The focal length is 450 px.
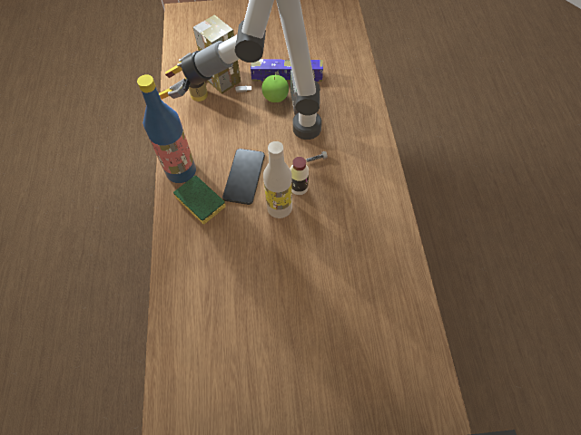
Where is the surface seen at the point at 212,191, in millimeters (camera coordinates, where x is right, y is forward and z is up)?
(-183, 1066, 61)

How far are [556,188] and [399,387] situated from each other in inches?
63.91

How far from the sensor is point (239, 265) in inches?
39.46

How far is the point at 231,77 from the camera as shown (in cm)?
122.6

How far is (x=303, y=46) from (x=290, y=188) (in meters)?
0.29

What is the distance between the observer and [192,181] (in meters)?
1.08

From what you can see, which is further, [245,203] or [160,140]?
[245,203]

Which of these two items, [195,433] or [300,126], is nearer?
[195,433]

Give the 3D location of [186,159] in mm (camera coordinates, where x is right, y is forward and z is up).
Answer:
(-241, 1050, 136)

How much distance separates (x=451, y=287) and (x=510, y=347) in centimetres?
30.3

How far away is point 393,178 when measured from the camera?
43.57 inches

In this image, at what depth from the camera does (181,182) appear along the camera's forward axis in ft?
3.63

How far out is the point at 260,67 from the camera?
122.8 cm

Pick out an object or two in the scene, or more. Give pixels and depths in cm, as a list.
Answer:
- bottle (300, 176): 101.9 cm

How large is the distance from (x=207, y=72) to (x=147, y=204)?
3.965 feet

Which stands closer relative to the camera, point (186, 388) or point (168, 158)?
point (186, 388)

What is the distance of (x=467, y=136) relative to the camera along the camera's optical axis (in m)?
2.22

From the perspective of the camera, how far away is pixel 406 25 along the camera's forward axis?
2.60 m
